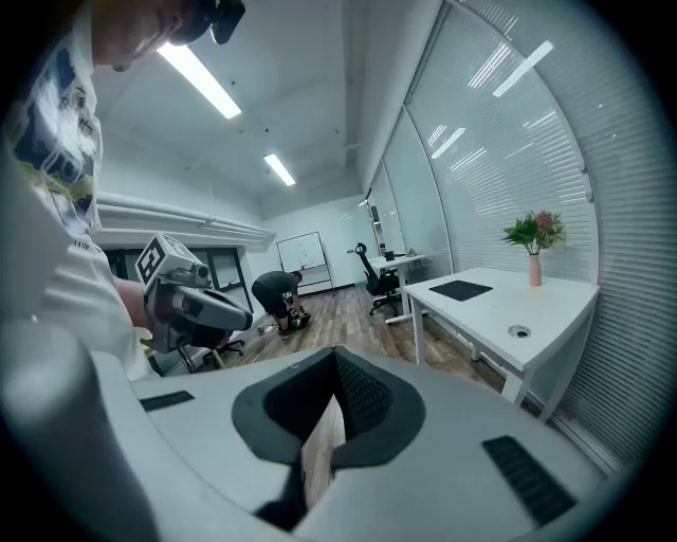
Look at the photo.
need distance the surface at x=277, y=317 to the surface at x=309, y=127
Give it in m. About 3.53 m
what is distance of the surface at x=263, y=227 to the camera
Give it in m. About 4.84 m
distance the surface at x=475, y=253 and the surface at x=295, y=216
Give it in m. About 4.64 m
